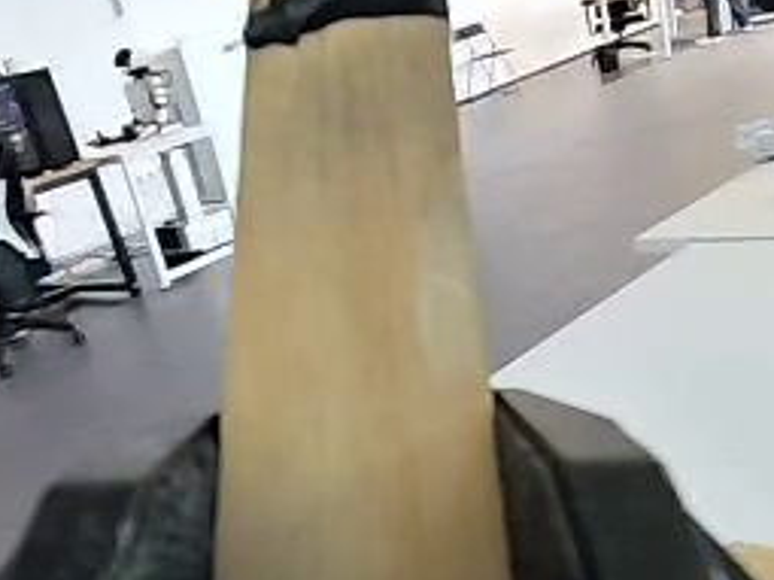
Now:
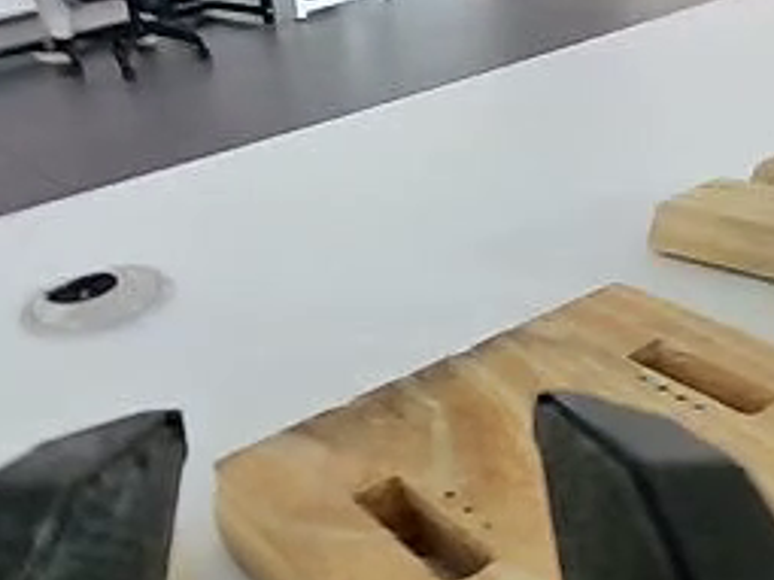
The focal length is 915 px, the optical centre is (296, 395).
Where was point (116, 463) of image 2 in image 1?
on the gripper
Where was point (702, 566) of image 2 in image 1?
on the gripper
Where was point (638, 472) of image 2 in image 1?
on the gripper
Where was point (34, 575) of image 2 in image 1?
on the gripper
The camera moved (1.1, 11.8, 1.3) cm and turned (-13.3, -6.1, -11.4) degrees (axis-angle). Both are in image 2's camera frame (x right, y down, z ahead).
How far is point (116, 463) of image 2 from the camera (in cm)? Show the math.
Match in image 1: it moves with the camera, so can't triangulate
Depth ≈ 8.0 cm
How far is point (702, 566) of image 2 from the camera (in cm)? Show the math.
Match in image 1: it moves with the camera, so can't triangulate
Depth ≈ 6.4 cm
